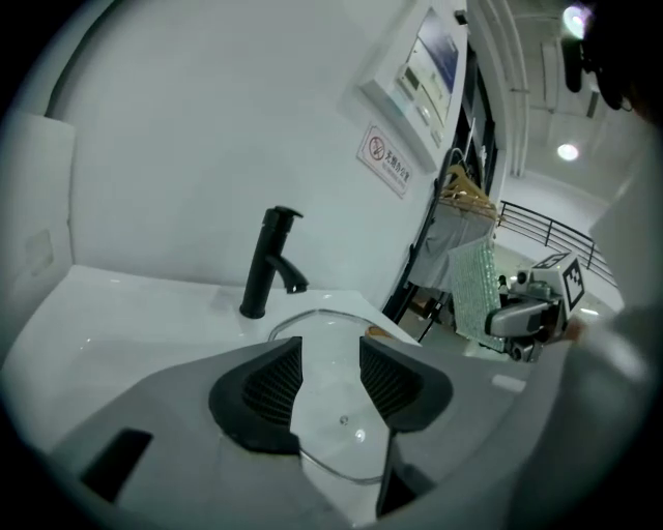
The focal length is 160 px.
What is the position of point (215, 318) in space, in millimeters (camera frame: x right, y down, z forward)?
(-180, 88, 203)

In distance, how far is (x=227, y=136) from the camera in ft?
0.64

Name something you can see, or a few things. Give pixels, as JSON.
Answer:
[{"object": "lid", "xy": [335, 420]}]

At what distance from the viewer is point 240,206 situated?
0.854 feet

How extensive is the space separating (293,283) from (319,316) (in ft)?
0.59

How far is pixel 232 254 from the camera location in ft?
0.92

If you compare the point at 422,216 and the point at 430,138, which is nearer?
the point at 430,138

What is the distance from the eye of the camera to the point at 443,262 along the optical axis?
826mm

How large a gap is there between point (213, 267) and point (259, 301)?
0.431ft

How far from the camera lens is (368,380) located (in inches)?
3.29

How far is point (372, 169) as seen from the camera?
15.50 inches

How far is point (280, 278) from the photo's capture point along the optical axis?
358 millimetres

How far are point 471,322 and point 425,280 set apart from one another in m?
0.87

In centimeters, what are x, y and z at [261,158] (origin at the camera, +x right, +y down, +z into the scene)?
(-13.2, -19.4, 24.9)

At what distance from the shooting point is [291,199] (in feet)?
1.02

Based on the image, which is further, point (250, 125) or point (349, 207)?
point (349, 207)

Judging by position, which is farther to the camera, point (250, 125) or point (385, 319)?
point (385, 319)

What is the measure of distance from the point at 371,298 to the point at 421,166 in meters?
0.56
